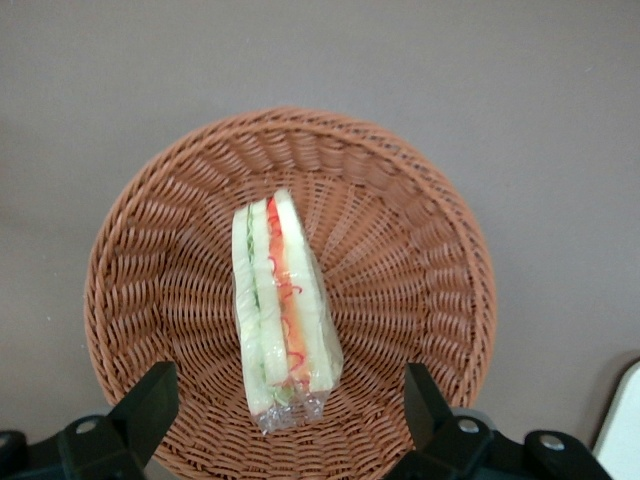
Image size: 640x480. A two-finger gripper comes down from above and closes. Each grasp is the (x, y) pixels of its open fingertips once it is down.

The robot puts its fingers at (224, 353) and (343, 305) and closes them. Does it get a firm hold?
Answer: Yes

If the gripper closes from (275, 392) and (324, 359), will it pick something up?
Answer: No

